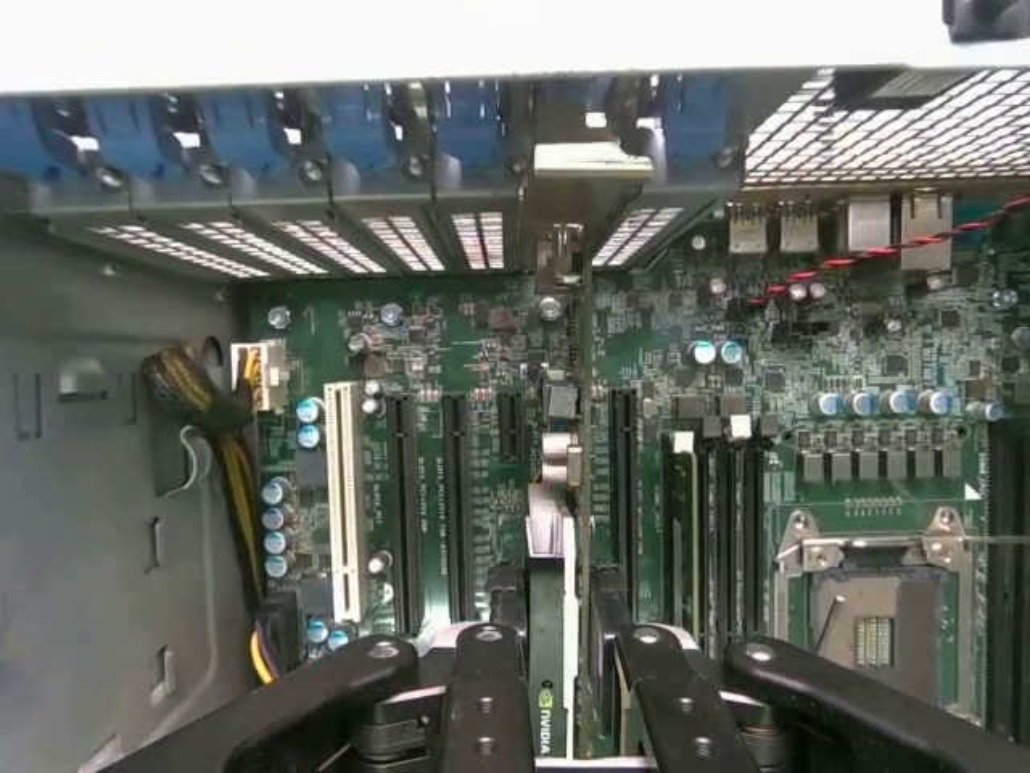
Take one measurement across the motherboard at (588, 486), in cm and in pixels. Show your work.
Real size ≈ 27.5 cm
Edge pixels: (265, 510), (990, 457)
Size in pixels = sqrt((990 - 265)^2 + (510 - 457)^2) = 727 px
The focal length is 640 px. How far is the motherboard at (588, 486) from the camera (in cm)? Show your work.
Depth = focal length * real size / size in pixels = 640 * 27.5 / 727 = 24.2 cm
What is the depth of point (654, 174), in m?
0.13
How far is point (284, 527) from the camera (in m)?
0.24
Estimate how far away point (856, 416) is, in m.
0.24
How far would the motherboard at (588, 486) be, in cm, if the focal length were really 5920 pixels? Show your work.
Depth = focal length * real size / size in pixels = 5920 * 27.5 / 727 = 223.9 cm
